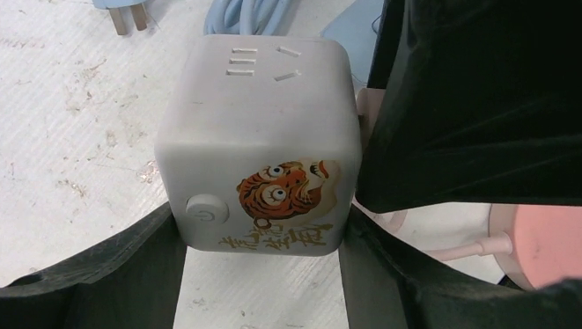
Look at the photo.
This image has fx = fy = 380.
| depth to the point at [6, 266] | 0.24 metres |
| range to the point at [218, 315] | 0.25 metres |
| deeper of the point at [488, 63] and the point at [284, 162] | the point at [284, 162] |
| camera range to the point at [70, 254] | 0.24 metres |
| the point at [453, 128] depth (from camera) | 0.09 metres |
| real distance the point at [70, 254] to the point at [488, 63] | 0.26 metres |
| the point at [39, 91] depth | 0.24 metres |
